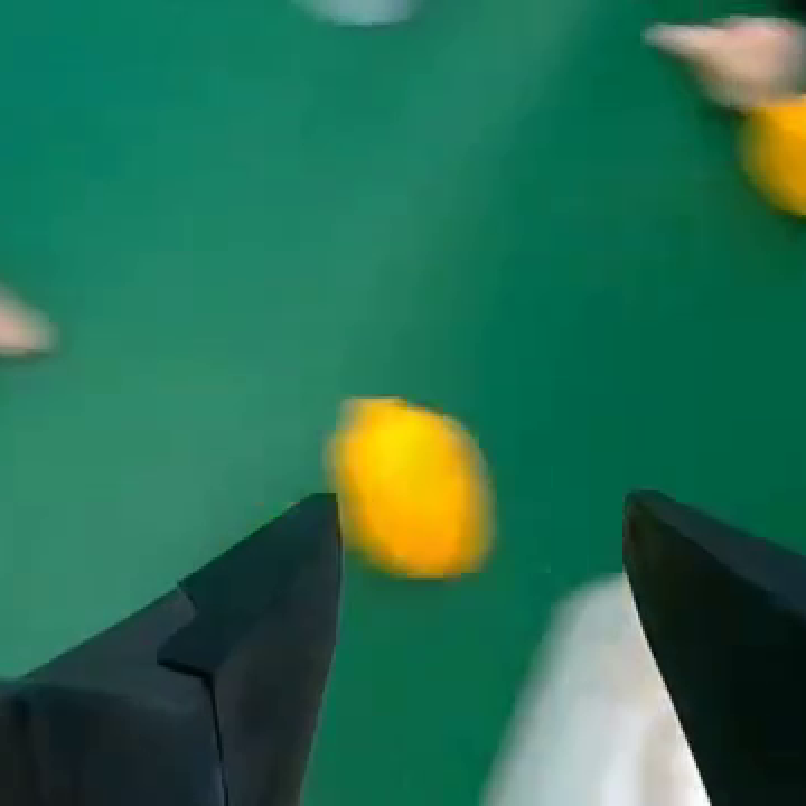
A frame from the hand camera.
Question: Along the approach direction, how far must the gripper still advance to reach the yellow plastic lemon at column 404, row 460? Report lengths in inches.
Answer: Approx. 5.5 in

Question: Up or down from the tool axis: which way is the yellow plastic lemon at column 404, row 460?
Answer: Down

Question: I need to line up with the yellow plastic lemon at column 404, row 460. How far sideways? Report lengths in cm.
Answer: Left: 1.4 cm

